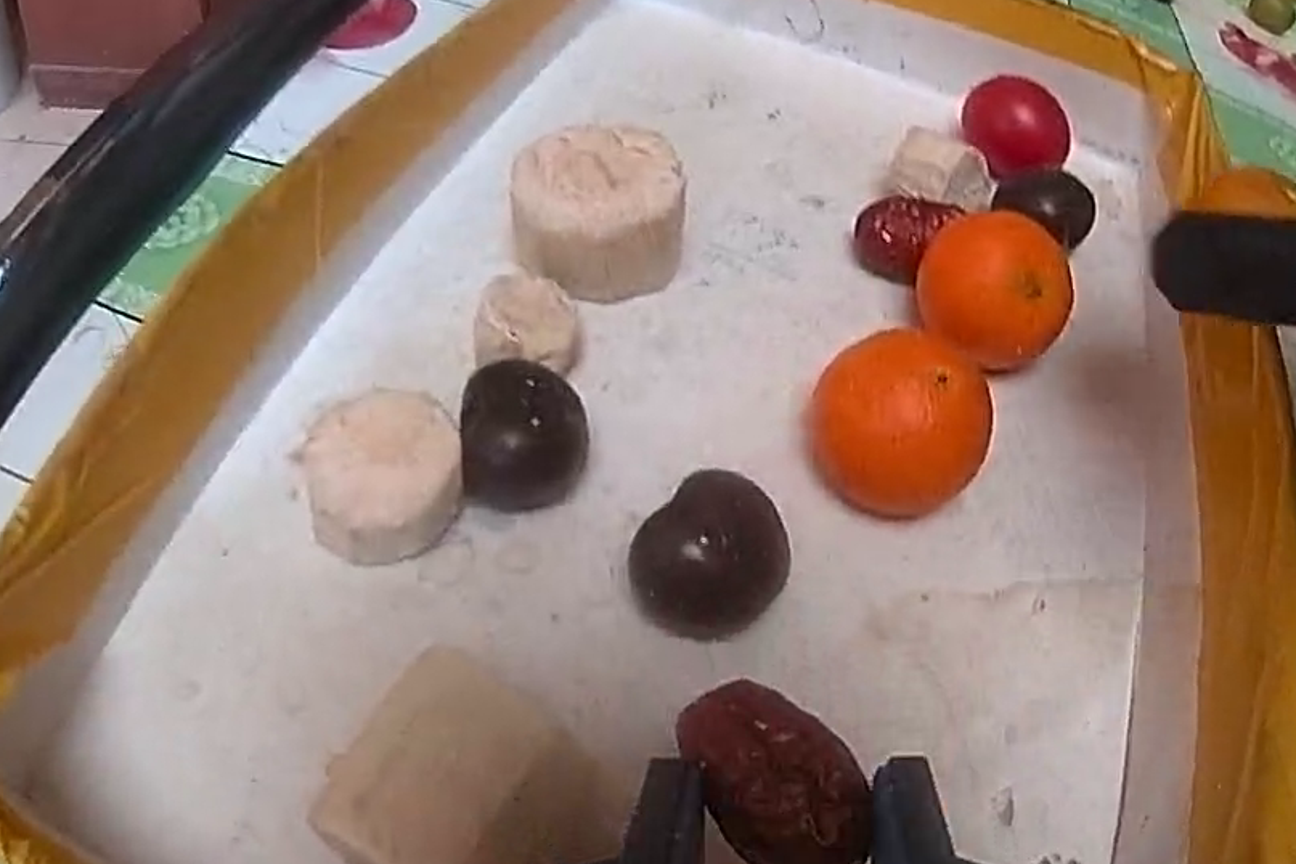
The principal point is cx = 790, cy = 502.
**Question:** Please provide the camera-relative position of the dark red date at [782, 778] as an (x, y, z) triple in cm, using the convention x right, y down, z forward.
**Answer:** (0.0, 3.0, 11.9)

